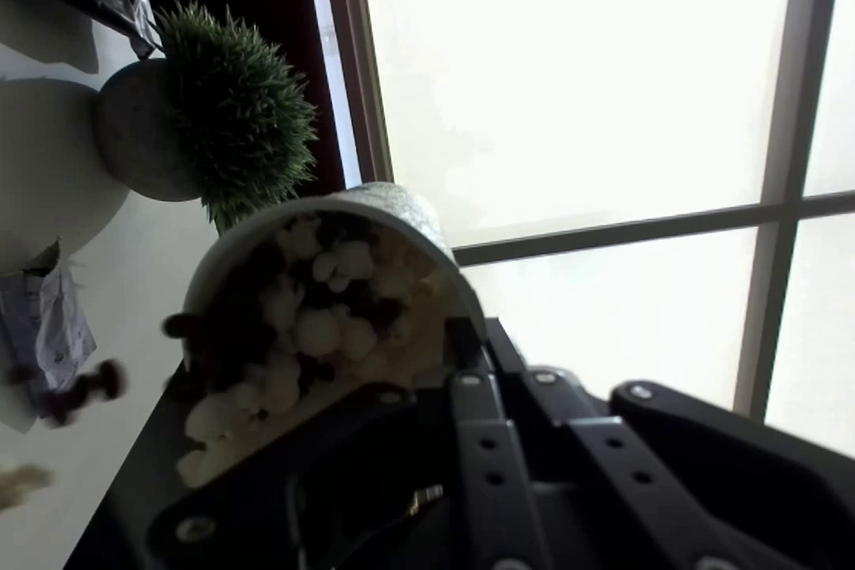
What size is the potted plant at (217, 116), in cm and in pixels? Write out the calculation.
Physical size ≈ 12.2 cm
Endpoints: (155, 198), (273, 45)
Apparent size = √((273 - 155)² + (198 - 45)²) = 193 px
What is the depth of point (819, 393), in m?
1.633
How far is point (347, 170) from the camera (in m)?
1.227
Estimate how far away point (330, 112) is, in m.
1.060
